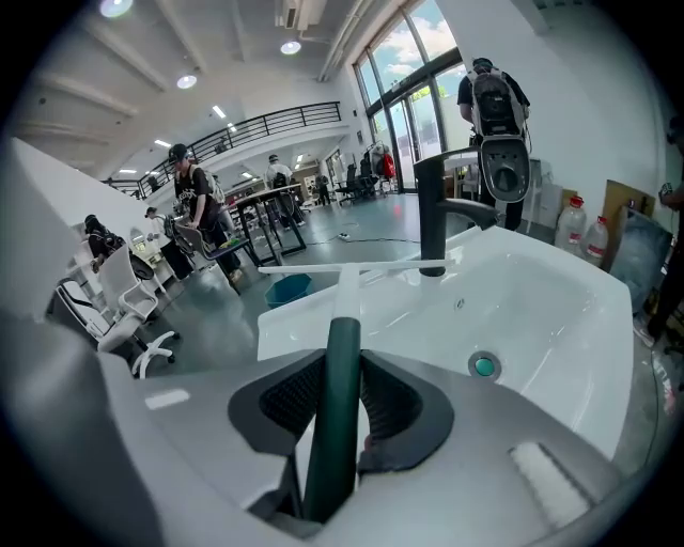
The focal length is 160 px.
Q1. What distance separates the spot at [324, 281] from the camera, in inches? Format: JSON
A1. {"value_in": 46.6}

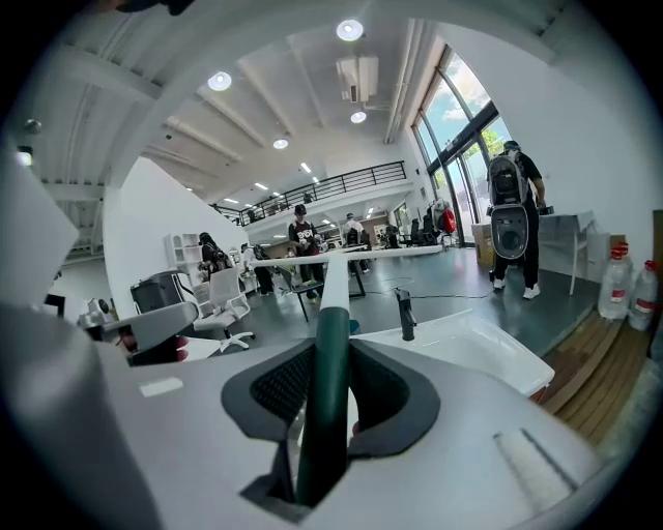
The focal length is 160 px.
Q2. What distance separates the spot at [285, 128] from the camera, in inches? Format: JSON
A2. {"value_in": 191.4}

